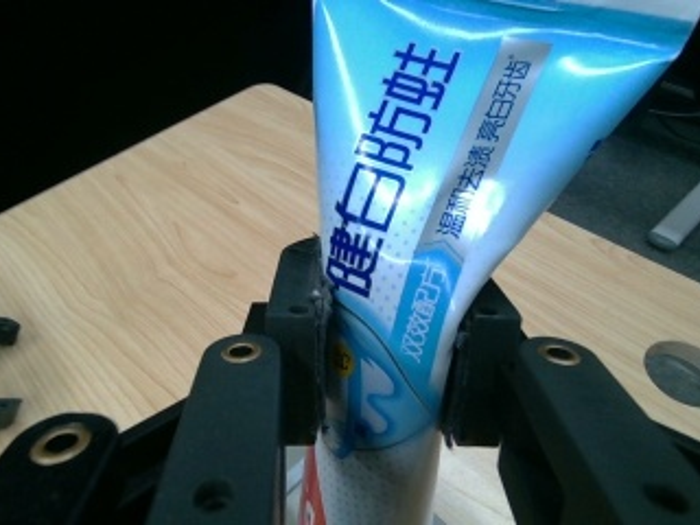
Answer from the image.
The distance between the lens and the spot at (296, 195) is 18 inches.
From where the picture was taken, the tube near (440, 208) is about 3 inches away.
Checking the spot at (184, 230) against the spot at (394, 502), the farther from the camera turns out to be the spot at (184, 230).
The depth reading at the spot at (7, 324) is 13 inches.
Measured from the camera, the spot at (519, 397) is 3 inches away.
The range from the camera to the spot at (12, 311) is 15 inches.
